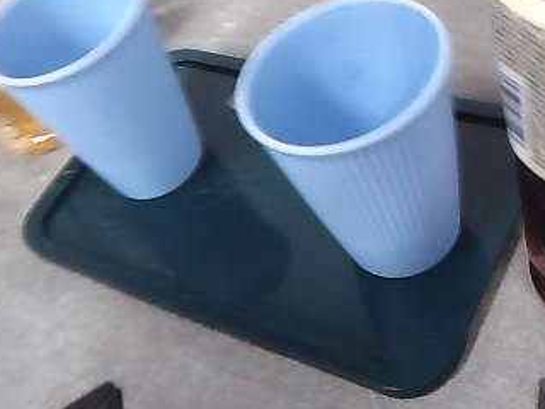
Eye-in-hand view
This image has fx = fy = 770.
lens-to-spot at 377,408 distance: 317 mm
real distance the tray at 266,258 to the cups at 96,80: 114 mm
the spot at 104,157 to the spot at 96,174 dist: 62 mm
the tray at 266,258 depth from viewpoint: 379 mm
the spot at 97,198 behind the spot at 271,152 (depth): 162 mm
